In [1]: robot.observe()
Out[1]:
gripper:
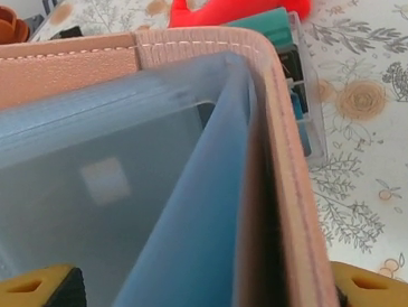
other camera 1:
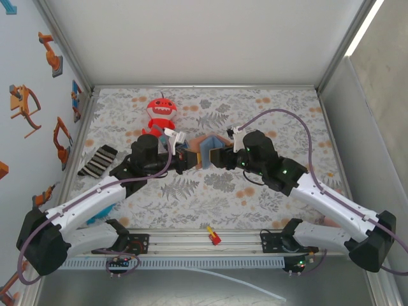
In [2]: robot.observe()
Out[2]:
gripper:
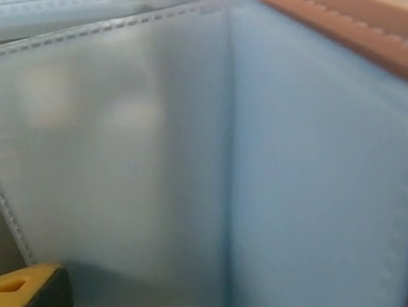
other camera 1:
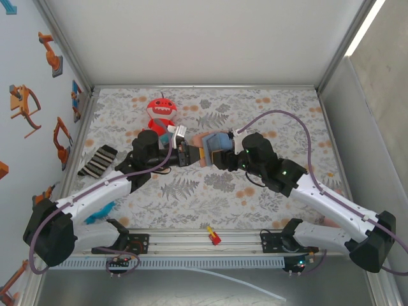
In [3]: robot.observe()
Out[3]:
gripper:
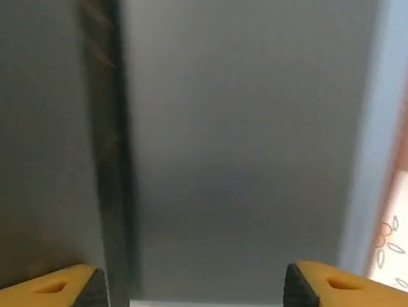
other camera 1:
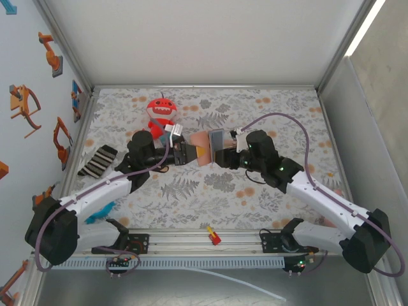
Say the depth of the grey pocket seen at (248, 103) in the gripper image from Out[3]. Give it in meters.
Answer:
0.093 m
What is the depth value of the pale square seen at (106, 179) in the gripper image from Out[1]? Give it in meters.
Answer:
0.097 m
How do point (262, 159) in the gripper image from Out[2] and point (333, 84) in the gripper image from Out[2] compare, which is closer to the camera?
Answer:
point (333, 84) in the gripper image from Out[2]
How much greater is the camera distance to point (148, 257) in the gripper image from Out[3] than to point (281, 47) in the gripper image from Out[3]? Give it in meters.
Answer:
0.021 m
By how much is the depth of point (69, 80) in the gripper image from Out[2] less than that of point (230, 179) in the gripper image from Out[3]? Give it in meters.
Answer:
0.021 m
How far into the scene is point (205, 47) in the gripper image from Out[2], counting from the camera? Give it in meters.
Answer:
0.084 m
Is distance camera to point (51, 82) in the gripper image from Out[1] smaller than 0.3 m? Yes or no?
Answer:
yes
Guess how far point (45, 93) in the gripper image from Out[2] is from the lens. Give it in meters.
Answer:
0.078 m
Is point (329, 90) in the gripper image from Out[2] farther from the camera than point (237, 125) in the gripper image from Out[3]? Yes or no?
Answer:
no
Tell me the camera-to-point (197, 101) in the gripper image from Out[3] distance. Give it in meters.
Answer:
0.092 m
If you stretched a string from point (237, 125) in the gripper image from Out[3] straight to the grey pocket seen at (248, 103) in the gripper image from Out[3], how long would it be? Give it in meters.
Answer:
0.005 m
